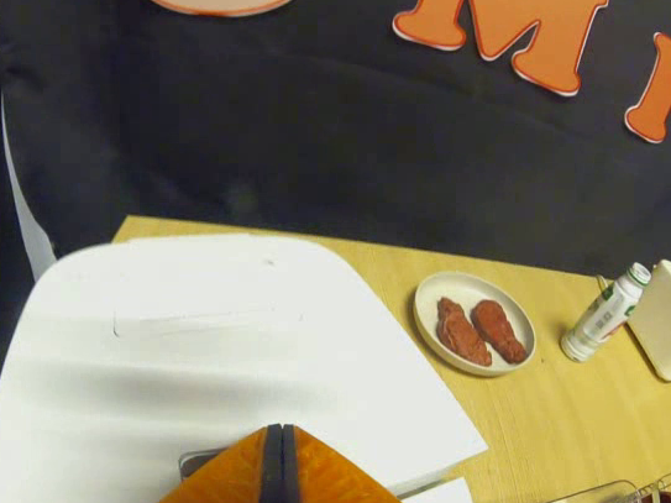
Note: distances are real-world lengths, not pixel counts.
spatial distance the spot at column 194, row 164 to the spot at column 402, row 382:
62 centimeters.
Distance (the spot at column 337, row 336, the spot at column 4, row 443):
18 centimeters.
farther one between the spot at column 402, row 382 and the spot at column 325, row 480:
The spot at column 402, row 382.
